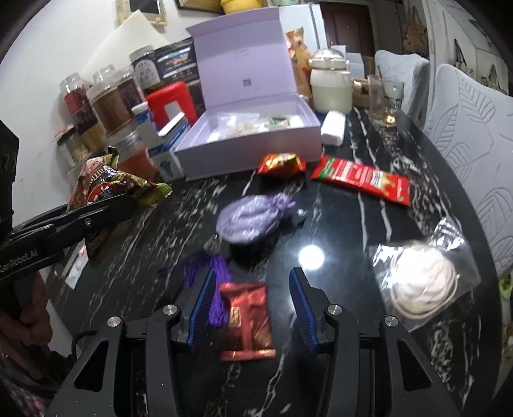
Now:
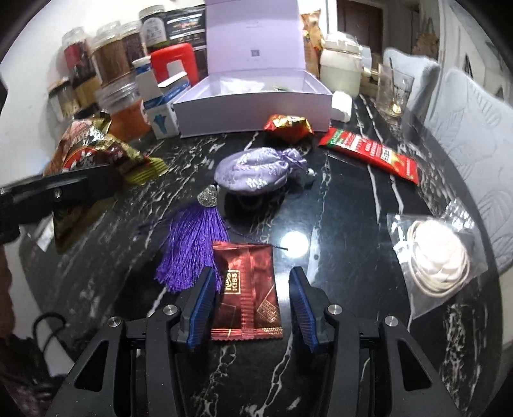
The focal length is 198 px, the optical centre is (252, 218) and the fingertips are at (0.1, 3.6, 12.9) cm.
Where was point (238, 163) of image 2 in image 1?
[234, 217]
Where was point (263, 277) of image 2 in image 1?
[259, 311]
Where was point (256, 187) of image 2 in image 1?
[248, 239]
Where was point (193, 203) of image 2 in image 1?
[201, 251]
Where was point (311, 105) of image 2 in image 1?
[301, 139]
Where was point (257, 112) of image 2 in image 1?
[253, 152]
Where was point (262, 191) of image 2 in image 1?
[254, 241]
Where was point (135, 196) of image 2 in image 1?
[152, 241]
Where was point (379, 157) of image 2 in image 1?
[369, 182]
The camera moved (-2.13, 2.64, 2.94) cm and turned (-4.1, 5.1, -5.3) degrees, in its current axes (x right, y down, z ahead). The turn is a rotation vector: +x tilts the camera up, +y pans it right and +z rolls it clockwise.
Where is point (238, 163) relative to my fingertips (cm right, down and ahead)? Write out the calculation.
Match in image 1: (234, 217)
Lens distortion: small
Without the rotation = (234, 217) rotated by (4.1, -5.1, 5.3) degrees = (217, 200)
Parallax in y = 200 − 163 = 37 px
Pixels from centre = 200 − 218 = -18 px
Depth = (focal length × move down − pixels from centre × move ahead) ÷ parallax = (198 × 2.64 − (-18) × 2.94) ÷ 37 = (522.72 − (-52.92)) ÷ 37 = 575.64 ÷ 37 = 15.6 cm
Right of the camera ≈ -1.2 cm
Down from the camera ≈ -4.5 cm
Offset = (right, down, depth) − fingertips = (-1.2, -4.5, 15.6) − (0.1, 3.6, 12.9) = (-1.3, -8.1, 2.7) cm
Between the fingers? no
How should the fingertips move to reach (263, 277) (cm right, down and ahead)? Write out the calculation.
Match in image 1: (259, 311)
Lens distortion: small
Without the rotation = (259, 311) rotated by (4.1, -5.1, 5.3) degrees = (234, 294)
Parallax in x = 234 − 263 = -29 px
Pixels from centre = 234 − 252 = -18 px
Depth = (focal length × move right − pixels from centre × move ahead) ÷ parallax = (198 × (-2.13) − (-18) × 2.94) ÷ (-29) = (-421.74 − (-52.92)) ÷ (-29) = -368.82 ÷ (-29) = 12.7 cm
Right of the camera = (x − centre x) × depth ÷ focal length = (263 − 252) × 12.7 ÷ 198 = 0.7 cm
Down from the camera = (y − centre y) × depth ÷ focal length = (277 − 218) × 12.7 ÷ 198 = 3.8 cm
Offset = (right, down, depth) − fingertips = (0.7, 3.8, 12.7) − (0.1, 3.6, 12.9) = (0.6, 0.2, -0.2) cm
Between the fingers? yes
